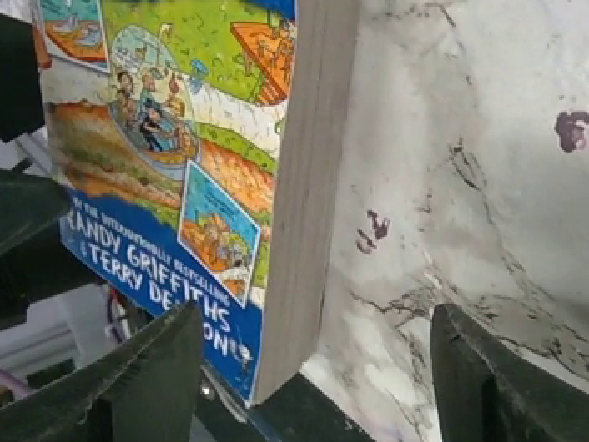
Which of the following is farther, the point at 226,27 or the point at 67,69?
the point at 67,69

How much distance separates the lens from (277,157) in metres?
0.184

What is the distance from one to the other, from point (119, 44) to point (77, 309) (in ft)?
1.786

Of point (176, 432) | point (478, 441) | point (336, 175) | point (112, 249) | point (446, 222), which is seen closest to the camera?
point (478, 441)

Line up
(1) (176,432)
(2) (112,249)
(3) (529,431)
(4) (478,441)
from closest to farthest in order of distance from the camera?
1. (3) (529,431)
2. (4) (478,441)
3. (1) (176,432)
4. (2) (112,249)

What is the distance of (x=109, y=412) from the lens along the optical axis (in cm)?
9.1

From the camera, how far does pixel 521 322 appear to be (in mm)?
160

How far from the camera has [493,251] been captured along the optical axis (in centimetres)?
16.1

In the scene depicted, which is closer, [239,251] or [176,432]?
[176,432]

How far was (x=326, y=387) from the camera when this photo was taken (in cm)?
26.8

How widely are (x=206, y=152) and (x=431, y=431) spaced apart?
0.379ft

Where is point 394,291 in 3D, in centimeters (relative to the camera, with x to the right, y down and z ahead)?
(3.2, 2.2, 20.4)

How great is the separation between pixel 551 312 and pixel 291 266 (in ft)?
0.296

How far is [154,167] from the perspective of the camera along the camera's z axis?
232mm

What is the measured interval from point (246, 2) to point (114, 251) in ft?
0.469

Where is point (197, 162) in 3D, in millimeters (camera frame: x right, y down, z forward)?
(-31, -19, 212)

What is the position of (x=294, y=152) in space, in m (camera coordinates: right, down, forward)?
(0.000, -0.019, 0.187)

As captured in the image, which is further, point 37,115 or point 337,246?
point 37,115

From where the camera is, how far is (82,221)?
11.28 inches

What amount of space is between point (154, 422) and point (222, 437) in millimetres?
315

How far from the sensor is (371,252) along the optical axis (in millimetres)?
209

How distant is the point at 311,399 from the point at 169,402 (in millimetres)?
173

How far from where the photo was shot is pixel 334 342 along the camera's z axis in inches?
9.81
